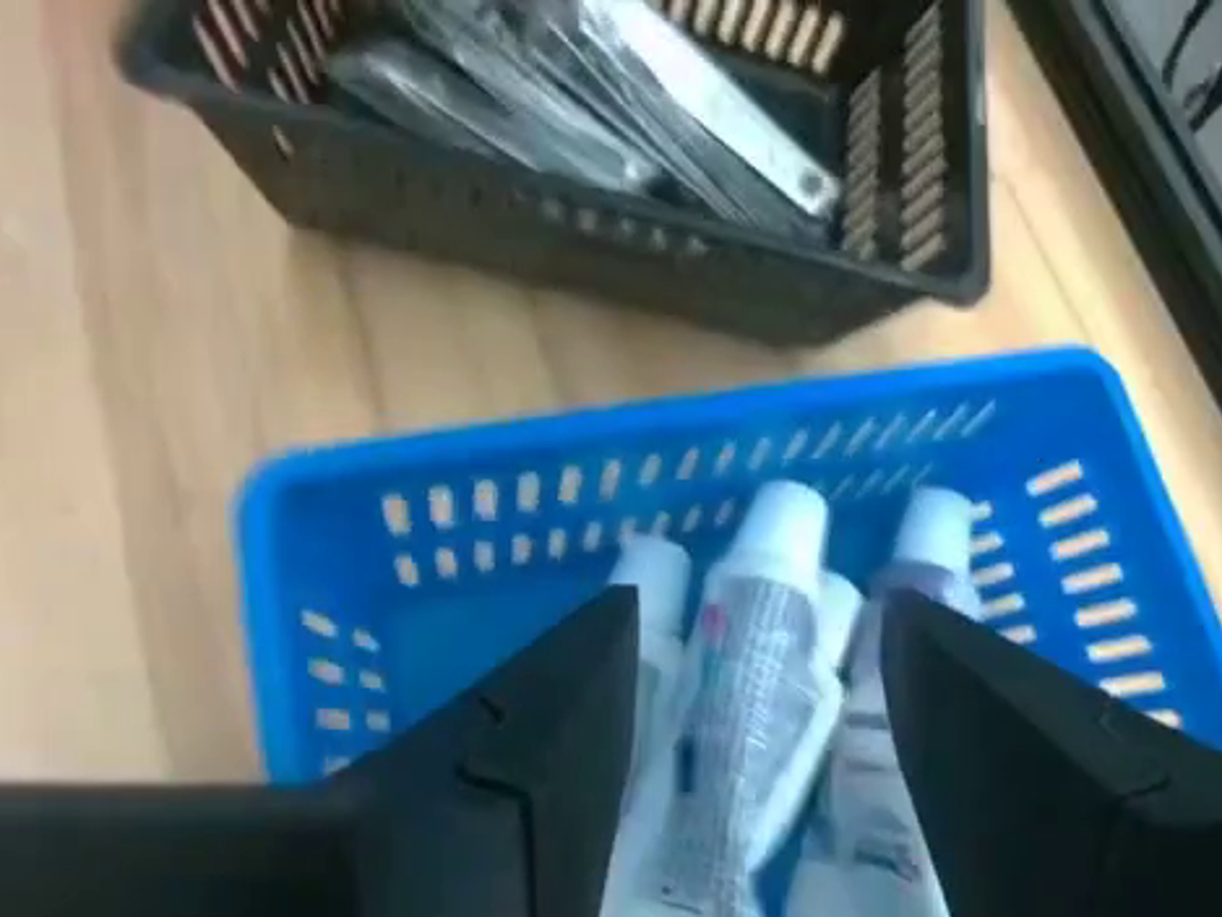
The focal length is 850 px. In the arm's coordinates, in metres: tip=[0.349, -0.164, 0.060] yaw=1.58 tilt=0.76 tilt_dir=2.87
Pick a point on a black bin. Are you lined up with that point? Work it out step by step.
Black bin: at (855, 69)
Going straight down, the gripper lands at: (693, 667)
Offset right in the image ≈ 0.047 m
Offset up in the image ≈ 0.164 m
Image right, in the arm's axes = (cos(yaw), sin(yaw)) = (cos(1.58), sin(1.58)) = (-0.009, 1.000)
Image up, in the arm's axes = (-sin(yaw), cos(yaw)) = (-1.000, -0.009)
Move = offset right · image right + offset up · image up = 0.047 · (-0.009, 1.000) + 0.164 · (-1.000, -0.009) = (-0.164, 0.046) m
New position = tip + move = (0.349, -0.164) + (-0.164, 0.046) = (0.185, -0.118) m
Length of the move = √((-0.164)² + 0.046²) = 0.170 m
Lined up (within 0.02 m)? 0.170 ≥ 0.02, so no
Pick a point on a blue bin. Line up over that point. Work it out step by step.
Blue bin: at (428, 543)
Going straight down, the gripper lands at: (693, 667)
Offset right in the image ≈ -0.047 m
Offset up in the image ≈ 0.018 m
Image right, in the arm's axes = (cos(yaw), sin(yaw)) = (cos(1.58), sin(1.58)) = (-0.009, 1.000)
Image up, in the arm's axes = (-sin(yaw), cos(yaw)) = (-1.000, -0.009)
Move = offset right · image right + offset up · image up = -0.047 · (-0.009, 1.000) + 0.018 · (-1.000, -0.009) = (-0.018, -0.047) m
New position = tip + move = (0.349, -0.164) + (-0.018, -0.047) = (0.331, -0.211) m
Length of the move = √((-0.018)² + (-0.047)²) = 0.050 m
Lined up before the move (within 0.02 m)? 0.050 ≥ 0.02, so no
